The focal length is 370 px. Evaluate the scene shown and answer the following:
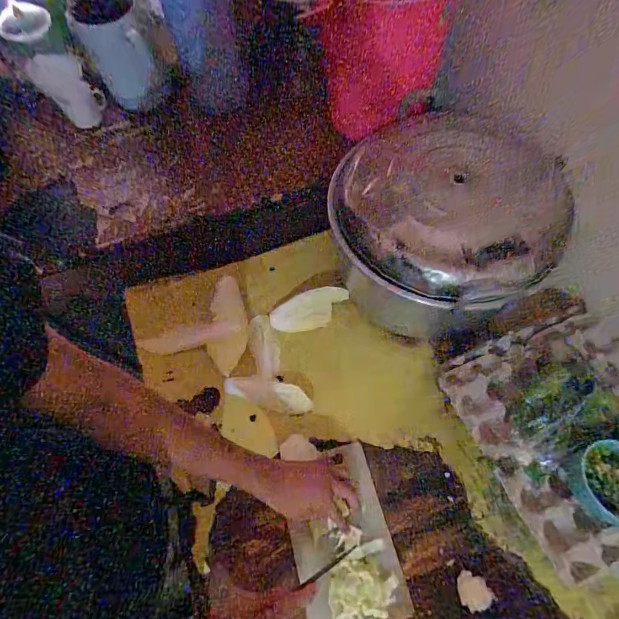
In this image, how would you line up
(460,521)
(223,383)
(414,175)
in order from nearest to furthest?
(414,175) → (460,521) → (223,383)

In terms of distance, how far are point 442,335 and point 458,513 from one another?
29.2 centimetres

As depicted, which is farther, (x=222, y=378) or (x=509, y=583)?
(x=222, y=378)

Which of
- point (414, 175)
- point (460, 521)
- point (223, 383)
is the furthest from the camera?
point (223, 383)

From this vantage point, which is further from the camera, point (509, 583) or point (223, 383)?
point (223, 383)

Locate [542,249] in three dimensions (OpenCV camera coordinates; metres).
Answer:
(0.305, -0.079, 0.488)

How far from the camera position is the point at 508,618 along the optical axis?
20.23 inches

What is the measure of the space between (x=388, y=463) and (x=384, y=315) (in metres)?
0.261

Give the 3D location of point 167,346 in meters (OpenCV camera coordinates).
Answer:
(-0.274, 0.072, 0.719)

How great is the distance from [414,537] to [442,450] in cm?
14.0

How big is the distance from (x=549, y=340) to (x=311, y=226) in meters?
0.441

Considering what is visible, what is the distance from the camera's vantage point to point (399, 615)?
52.6 centimetres

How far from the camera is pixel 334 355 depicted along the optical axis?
28.10 inches

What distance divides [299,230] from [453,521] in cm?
54.8

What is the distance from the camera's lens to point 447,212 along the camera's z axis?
1.742 feet

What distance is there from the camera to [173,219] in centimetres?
69.2

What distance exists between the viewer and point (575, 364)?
0.570m

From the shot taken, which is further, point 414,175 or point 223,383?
point 223,383

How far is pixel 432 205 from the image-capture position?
537 millimetres

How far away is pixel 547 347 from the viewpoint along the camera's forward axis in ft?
1.950

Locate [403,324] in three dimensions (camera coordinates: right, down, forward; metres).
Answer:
(0.177, 0.028, 0.706)

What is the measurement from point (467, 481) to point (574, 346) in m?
0.275

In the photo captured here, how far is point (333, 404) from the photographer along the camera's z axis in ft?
2.214
